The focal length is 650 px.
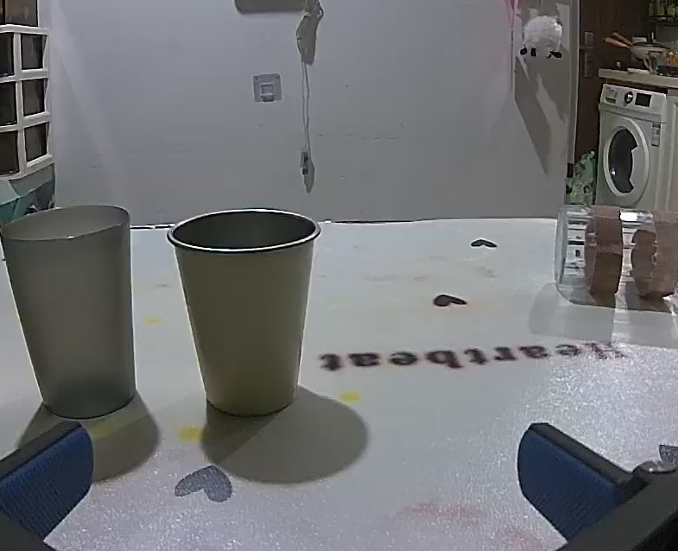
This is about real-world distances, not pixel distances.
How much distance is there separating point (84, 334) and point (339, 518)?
6.79 inches

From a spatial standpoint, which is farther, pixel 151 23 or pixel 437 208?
pixel 437 208

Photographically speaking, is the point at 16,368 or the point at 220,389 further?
the point at 16,368

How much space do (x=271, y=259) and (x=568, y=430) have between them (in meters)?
0.193

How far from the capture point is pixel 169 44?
1.231 metres

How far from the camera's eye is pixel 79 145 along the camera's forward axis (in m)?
1.283

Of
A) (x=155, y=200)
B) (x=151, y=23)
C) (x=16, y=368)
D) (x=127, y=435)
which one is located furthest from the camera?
(x=155, y=200)

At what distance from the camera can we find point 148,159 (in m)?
1.307

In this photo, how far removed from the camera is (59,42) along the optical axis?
120.6cm

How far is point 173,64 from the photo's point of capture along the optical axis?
1247 millimetres

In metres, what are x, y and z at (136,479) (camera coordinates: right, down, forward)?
(-0.101, 0.103, 0.301)

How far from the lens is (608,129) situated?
10.229ft

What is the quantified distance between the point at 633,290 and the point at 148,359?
41.2cm

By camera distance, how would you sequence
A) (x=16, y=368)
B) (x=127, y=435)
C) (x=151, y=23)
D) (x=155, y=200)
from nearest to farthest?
(x=127, y=435) → (x=16, y=368) → (x=151, y=23) → (x=155, y=200)

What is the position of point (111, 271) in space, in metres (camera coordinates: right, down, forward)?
(-0.124, -0.002, 0.338)

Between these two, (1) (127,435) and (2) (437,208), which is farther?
(2) (437,208)

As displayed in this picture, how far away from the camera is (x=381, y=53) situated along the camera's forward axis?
4.169 ft

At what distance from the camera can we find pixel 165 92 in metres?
1.265

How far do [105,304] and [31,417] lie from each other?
0.089m

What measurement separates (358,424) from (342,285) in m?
0.220

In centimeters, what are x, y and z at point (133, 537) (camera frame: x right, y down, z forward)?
(-9.1, 11.7, 26.0)

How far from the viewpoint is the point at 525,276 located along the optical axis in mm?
585

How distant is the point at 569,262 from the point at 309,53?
895mm
